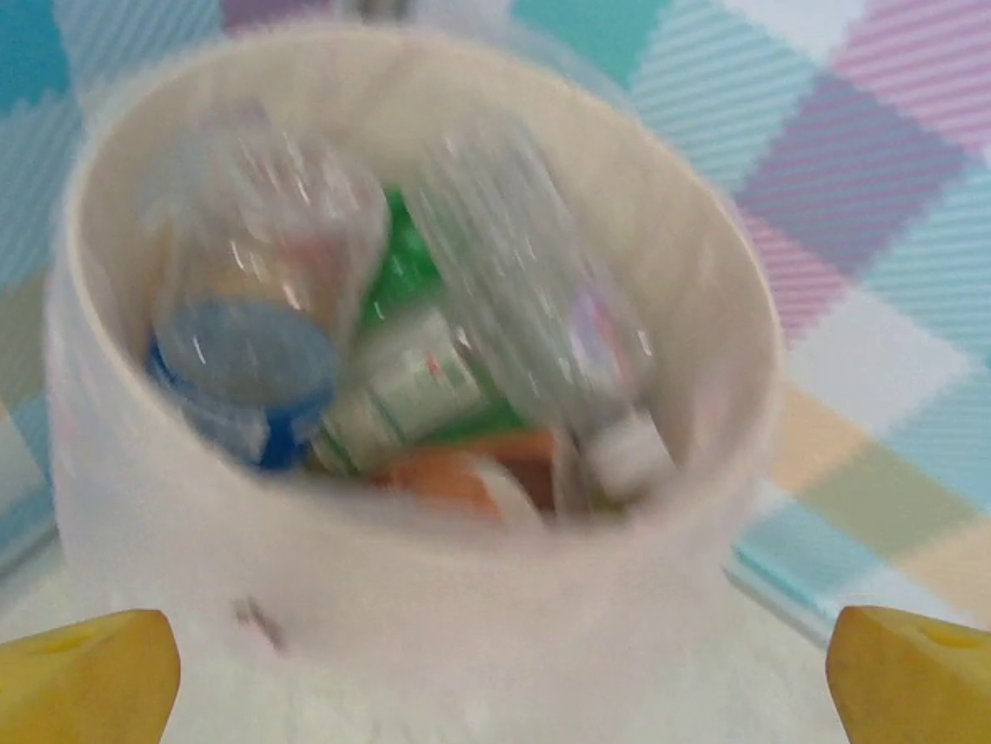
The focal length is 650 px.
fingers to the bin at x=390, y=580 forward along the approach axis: 0.07 metres
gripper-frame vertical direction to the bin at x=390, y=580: down
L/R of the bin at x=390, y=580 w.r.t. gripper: left
